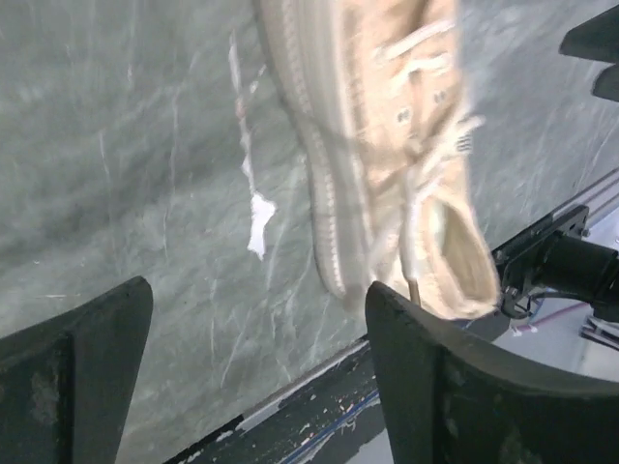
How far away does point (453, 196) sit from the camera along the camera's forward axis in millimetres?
222

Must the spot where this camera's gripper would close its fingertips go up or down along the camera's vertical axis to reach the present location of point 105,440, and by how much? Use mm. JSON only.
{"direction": "down", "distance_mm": 37}

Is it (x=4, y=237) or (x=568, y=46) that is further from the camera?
(x=568, y=46)

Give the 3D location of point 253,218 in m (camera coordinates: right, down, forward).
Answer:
(-0.030, -0.007, 0.221)

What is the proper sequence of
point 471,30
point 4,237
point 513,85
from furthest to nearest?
1. point 513,85
2. point 471,30
3. point 4,237

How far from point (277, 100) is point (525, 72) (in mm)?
254

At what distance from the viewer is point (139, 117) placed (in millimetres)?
166

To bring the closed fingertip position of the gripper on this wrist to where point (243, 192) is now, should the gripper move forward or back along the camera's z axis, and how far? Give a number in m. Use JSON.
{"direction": "forward", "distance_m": 0.063}

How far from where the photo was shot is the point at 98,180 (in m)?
0.163

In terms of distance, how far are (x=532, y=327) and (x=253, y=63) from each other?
1.695ft

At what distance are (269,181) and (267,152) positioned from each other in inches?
0.61

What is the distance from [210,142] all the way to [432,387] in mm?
145

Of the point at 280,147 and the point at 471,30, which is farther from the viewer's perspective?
the point at 471,30

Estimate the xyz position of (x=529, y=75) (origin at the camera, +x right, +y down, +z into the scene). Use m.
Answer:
(0.183, -0.131, 0.363)

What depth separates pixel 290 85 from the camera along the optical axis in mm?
199

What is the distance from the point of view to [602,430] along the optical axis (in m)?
0.049

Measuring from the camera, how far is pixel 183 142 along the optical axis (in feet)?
0.597

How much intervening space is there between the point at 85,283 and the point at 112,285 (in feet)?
0.039

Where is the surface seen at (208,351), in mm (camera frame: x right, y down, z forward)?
(-57, 67, 229)

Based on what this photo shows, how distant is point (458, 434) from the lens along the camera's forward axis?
0.076 metres

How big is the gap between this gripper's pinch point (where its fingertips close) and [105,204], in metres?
0.076

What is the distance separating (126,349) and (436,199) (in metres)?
0.161

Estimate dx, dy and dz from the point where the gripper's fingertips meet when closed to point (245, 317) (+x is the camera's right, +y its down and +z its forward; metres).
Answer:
(-0.019, 0.031, 0.091)

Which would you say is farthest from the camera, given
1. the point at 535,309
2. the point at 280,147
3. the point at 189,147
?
the point at 535,309

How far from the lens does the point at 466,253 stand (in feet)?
0.788

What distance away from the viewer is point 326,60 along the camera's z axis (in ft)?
0.573

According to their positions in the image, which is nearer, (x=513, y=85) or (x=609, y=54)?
(x=609, y=54)
